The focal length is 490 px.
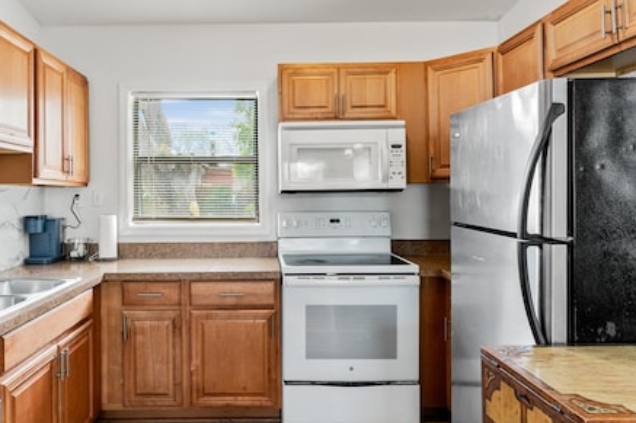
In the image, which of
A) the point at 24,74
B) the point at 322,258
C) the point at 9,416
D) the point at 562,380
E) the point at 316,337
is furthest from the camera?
the point at 322,258

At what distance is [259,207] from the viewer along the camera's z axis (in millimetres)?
3310

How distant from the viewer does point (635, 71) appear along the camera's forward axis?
2165mm

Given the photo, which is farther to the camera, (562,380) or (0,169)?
(0,169)

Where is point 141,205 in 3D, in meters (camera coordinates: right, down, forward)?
(-1.23, -0.04, 3.27)

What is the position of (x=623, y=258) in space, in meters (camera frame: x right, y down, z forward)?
(0.95, 0.14, 1.66)

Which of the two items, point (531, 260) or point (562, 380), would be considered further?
point (531, 260)

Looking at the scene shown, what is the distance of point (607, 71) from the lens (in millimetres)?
2264

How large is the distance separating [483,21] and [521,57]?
3.10 feet

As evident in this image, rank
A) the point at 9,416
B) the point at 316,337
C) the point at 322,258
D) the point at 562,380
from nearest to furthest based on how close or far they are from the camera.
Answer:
1. the point at 562,380
2. the point at 9,416
3. the point at 316,337
4. the point at 322,258

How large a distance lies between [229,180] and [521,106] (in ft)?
6.76

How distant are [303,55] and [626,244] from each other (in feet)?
7.49

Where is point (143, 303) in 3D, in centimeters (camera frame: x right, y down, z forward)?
(-99, 52, 267)

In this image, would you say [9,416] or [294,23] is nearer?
[9,416]

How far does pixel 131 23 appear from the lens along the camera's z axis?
3152 millimetres

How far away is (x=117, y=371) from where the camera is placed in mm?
2666

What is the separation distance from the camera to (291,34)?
3304 millimetres

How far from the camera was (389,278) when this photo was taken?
2760 mm

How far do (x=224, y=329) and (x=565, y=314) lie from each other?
1.71 m

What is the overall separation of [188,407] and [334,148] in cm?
172

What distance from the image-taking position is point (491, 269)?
1992 mm

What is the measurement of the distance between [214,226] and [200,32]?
1330 millimetres

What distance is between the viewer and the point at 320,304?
2724 mm
